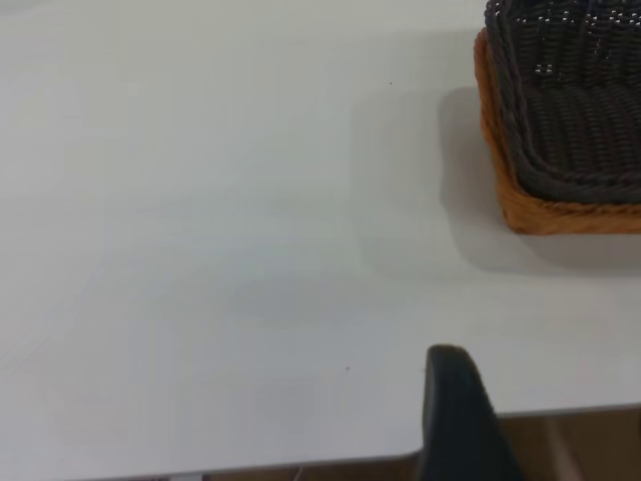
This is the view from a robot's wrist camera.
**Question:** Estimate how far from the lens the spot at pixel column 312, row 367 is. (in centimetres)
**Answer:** Roughly 47.6 cm from the viewpoint.

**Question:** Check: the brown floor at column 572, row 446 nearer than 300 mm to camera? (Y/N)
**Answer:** N.

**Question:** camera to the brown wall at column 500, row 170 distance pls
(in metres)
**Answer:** The depth is 0.483 m.

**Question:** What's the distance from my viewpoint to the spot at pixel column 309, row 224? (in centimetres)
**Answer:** Around 53.5 cm.

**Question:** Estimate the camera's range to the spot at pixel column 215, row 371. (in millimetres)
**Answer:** The spot at pixel column 215, row 371 sits about 471 mm away.

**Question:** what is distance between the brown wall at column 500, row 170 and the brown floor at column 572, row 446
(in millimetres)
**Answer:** Approximately 215 mm.

